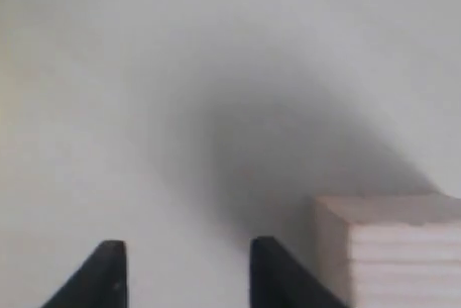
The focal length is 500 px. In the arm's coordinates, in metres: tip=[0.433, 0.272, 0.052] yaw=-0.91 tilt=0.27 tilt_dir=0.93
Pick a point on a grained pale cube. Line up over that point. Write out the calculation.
Grained pale cube: at (417, 263)
Where the gripper would land: (197, 205)
Gap right in the image ≈ 0.065 m
Gap up in the image ≈ -0.003 m
Image right, in the arm's axes = (cos(yaw), sin(yaw)) = (cos(-0.91), sin(-0.91)) = (0.614, -0.790)
Image up, in the arm's axes = (-sin(yaw), cos(yaw)) = (0.790, 0.614)
Move = gap right × image right + gap up × image up = 0.065 × (0.614, -0.790) + (-0.003) × (0.790, 0.614) = (0.038, -0.053) m
Target = tip + move = (0.433, 0.272) + (0.038, -0.053) = (0.471, 0.219) m
Length of the move = √(0.038² + (-0.053)²) = 0.065 m
Lined up before moving (within 0.02 m)? 0.065 ≥ 0.02, so no
